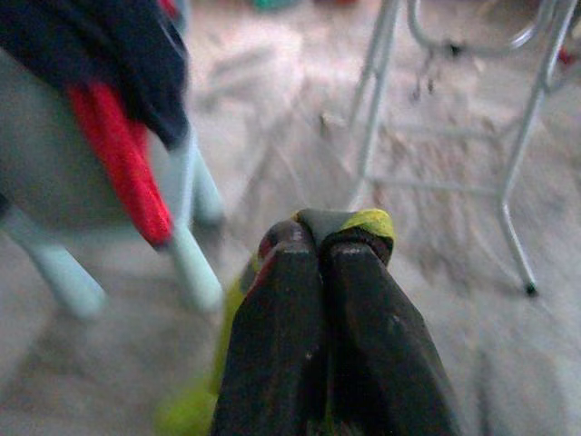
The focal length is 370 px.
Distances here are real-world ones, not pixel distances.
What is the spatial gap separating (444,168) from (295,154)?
456mm

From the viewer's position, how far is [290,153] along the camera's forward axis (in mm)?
1137

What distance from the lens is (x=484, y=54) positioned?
0.740 metres

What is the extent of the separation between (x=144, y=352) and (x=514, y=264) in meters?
0.895

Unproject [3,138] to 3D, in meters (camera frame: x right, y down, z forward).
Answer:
(-0.330, -0.091, 0.416)

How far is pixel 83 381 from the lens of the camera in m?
0.759

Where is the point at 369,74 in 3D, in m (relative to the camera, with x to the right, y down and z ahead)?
(0.165, -0.313, 0.796)

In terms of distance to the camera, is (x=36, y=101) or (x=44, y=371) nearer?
(x=36, y=101)

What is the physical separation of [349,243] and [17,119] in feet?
1.550

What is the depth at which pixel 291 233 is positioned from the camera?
0.081m

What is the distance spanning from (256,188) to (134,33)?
0.678 metres

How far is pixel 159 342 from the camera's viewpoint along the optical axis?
2.620 feet

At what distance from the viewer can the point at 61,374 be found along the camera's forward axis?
76.6cm

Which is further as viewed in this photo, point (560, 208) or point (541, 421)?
point (560, 208)

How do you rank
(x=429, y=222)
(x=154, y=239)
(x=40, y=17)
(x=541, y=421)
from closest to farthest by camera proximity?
(x=40, y=17) → (x=154, y=239) → (x=541, y=421) → (x=429, y=222)

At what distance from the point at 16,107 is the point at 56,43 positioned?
10.4 centimetres

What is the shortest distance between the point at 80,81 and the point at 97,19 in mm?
62

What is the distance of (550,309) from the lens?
0.849 m

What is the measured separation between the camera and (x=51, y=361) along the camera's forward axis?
77.9 cm

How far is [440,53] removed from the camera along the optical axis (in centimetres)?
77.4

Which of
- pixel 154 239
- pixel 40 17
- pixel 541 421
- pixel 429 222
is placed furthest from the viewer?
pixel 429 222

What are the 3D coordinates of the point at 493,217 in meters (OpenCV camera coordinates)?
(0.547, -0.003, 1.006)

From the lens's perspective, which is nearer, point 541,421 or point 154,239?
point 154,239
